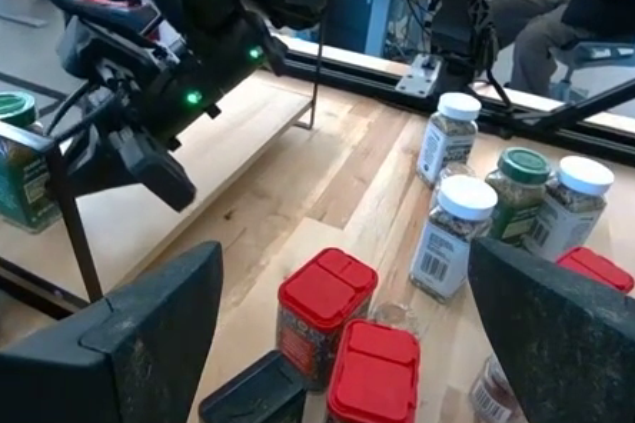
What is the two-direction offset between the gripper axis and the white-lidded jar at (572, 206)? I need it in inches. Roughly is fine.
right: 10; down: 4
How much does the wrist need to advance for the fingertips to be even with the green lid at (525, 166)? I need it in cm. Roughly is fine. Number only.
30
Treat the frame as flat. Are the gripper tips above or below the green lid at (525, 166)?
below
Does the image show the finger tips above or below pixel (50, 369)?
above
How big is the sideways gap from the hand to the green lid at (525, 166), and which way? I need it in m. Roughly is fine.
right: 0.20
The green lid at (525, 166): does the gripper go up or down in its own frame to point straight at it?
down
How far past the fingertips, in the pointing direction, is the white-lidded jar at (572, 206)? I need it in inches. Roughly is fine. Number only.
12
